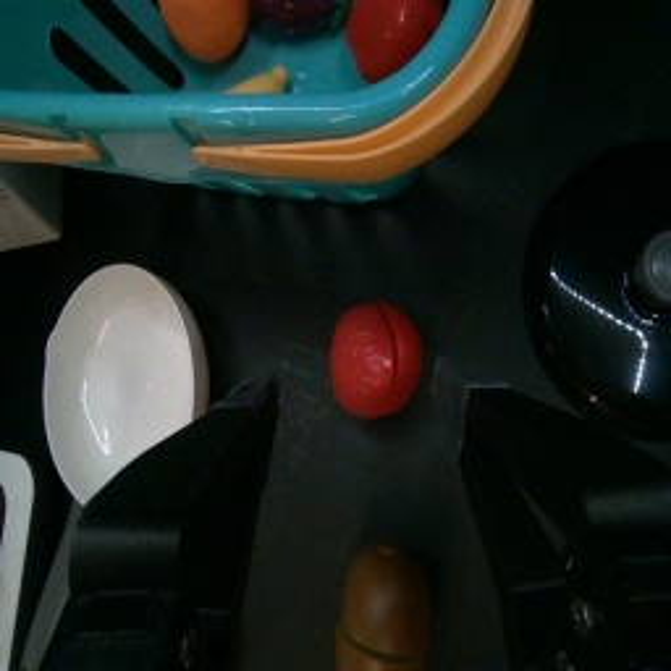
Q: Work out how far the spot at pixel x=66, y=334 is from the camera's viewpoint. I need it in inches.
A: about 11 in
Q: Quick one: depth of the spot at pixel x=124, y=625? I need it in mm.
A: about 66 mm
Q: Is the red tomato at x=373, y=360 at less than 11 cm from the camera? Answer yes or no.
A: no
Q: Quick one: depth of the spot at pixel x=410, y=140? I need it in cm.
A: about 12 cm
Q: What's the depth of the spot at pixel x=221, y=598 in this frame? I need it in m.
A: about 0.10 m
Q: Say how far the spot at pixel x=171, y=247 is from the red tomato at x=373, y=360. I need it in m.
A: about 0.17 m
